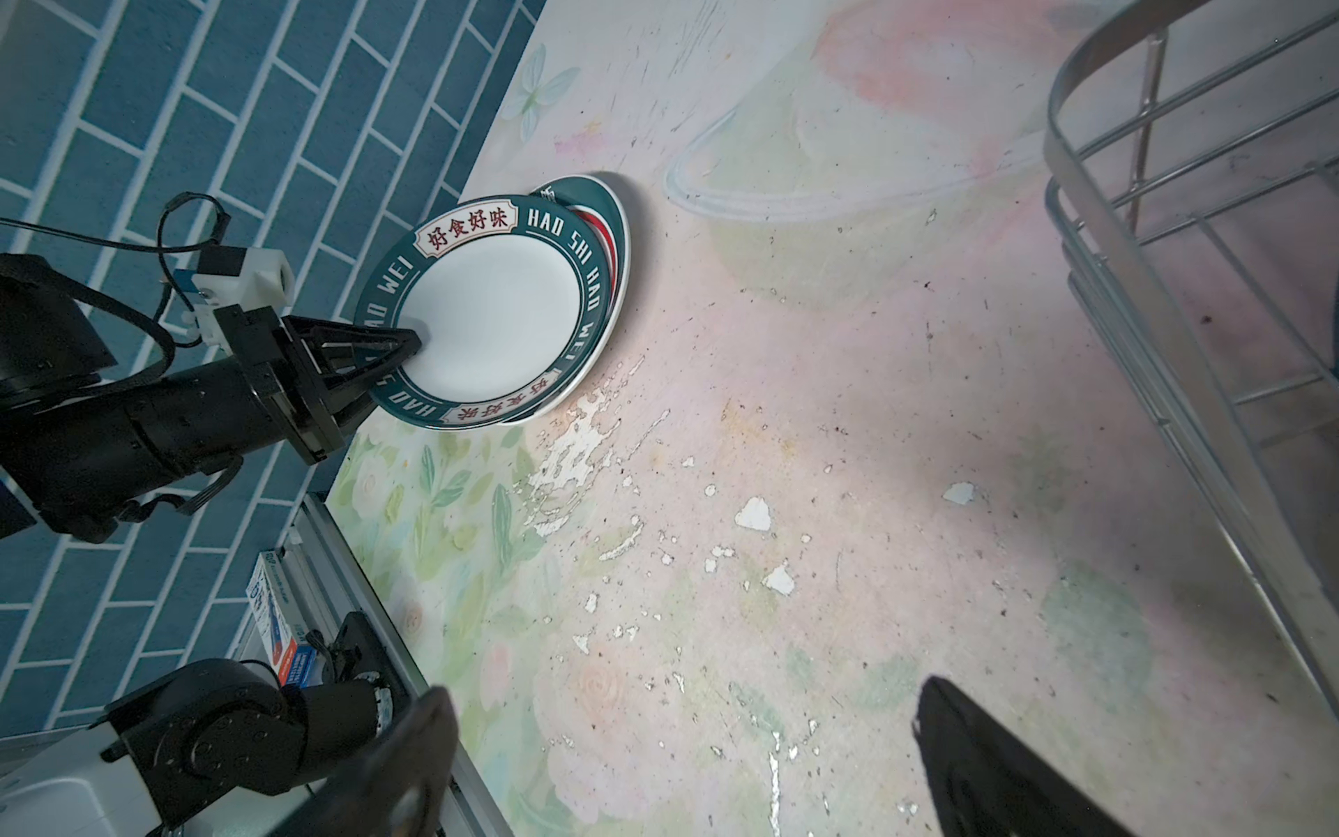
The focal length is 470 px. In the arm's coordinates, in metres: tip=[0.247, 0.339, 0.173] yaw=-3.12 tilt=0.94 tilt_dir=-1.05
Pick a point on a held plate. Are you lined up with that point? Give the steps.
Held plate: at (499, 319)
Going straight down, the gripper lands at: (859, 648)
Gap right in the image ≈ -0.240 m
Gap up in the image ≈ 0.222 m
Image right, in the arm's axes = (cos(yaw), sin(yaw)) = (cos(-3.12), sin(-3.12)) = (-1.000, -0.022)
Image up, in the arm's axes = (-sin(yaw), cos(yaw)) = (0.022, -1.000)
Move = gap right * image right + gap up * image up = -0.240 * (-1.000, -0.022) + 0.222 * (0.022, -1.000) = (0.245, -0.217) m
Goal = tip + move = (0.247, 0.339) + (0.245, -0.217) = (0.492, 0.122) m
Distance to move = sqrt(0.245^2 + (-0.217)^2) = 0.327 m
Lined up (within 0.02 m)? 0.327 >= 0.02, so no
